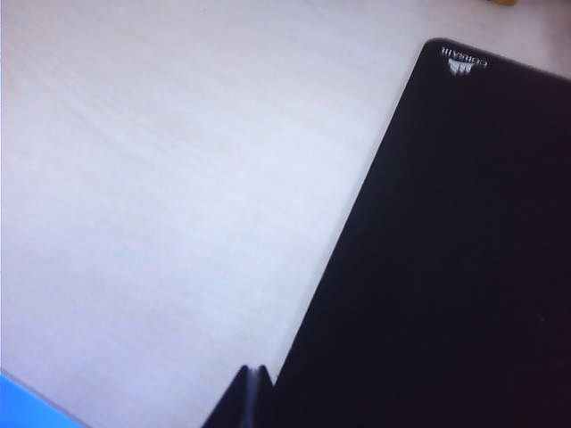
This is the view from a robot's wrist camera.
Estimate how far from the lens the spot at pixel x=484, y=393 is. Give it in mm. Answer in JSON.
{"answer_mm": 141}
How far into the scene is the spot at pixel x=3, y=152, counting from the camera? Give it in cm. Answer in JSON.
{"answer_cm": 18.6}
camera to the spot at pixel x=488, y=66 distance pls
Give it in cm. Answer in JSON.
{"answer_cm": 25.2}
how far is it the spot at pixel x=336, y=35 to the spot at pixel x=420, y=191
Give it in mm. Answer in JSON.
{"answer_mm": 132}
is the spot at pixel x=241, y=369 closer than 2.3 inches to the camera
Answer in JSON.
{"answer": false}
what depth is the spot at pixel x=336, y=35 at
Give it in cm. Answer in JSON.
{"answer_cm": 26.4}
